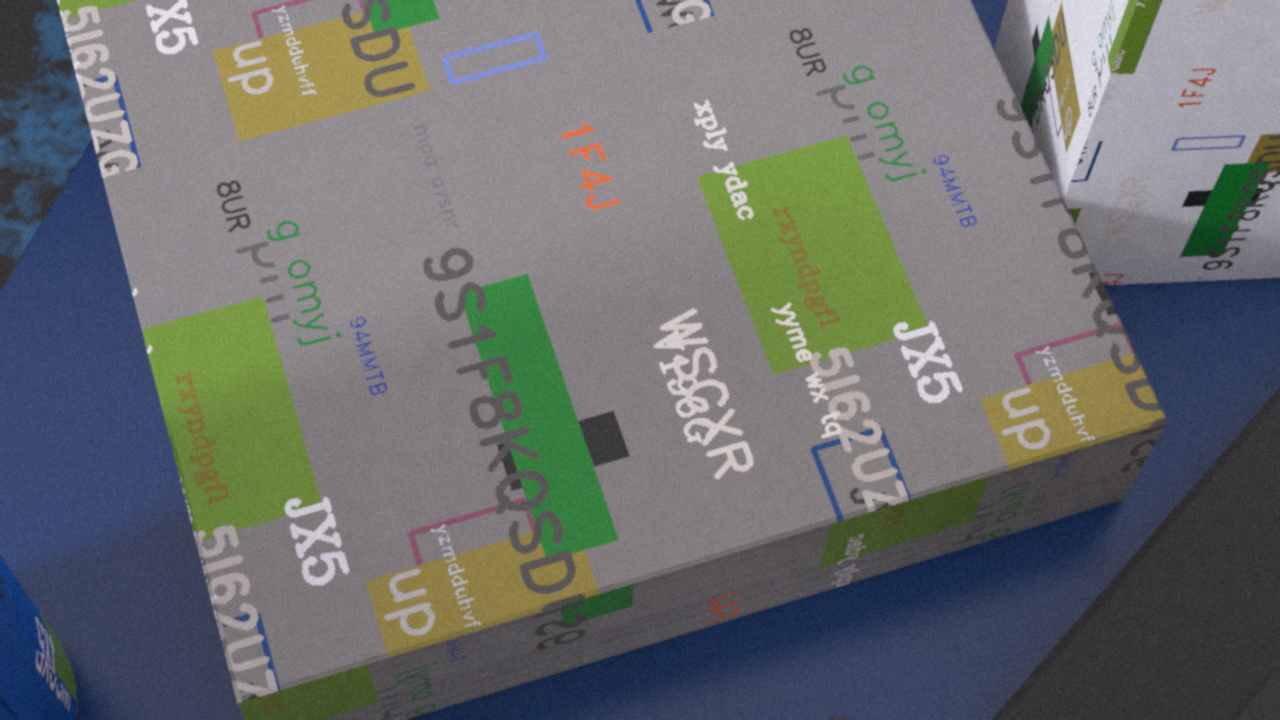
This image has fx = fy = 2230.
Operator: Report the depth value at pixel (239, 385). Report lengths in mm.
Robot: ~440 millimetres
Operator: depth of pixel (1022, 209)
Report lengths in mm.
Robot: ~460 millimetres
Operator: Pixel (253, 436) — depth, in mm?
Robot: ~436 millimetres
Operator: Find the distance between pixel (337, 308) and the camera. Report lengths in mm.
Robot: ~448 millimetres
